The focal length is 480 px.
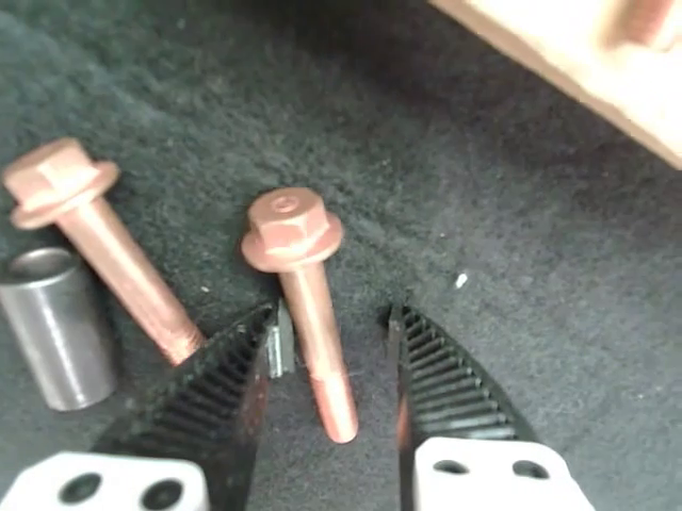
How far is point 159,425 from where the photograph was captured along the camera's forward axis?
0.274ft

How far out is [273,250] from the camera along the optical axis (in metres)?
0.104

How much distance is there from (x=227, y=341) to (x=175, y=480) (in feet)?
0.121

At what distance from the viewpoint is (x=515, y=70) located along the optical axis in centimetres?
9.9

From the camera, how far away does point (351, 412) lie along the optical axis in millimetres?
144

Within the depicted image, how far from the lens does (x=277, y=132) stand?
105mm

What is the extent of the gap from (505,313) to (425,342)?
0.035 m

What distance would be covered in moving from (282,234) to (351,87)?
34 millimetres

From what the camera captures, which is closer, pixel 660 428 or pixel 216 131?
pixel 216 131

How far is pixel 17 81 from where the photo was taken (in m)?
0.100

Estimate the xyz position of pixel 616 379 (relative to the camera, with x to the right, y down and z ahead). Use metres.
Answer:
(0.081, 0.038, 0.139)

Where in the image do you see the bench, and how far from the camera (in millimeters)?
[480, 213], 115 millimeters

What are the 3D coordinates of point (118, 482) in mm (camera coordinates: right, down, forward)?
(-31, 34, 71)

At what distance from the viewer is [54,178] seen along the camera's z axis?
0.304 ft

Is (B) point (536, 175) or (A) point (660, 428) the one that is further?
(A) point (660, 428)

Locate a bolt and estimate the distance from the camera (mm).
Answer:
(304, 309), 117 mm

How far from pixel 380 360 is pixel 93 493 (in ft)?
0.273

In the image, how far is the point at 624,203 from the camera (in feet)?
0.371
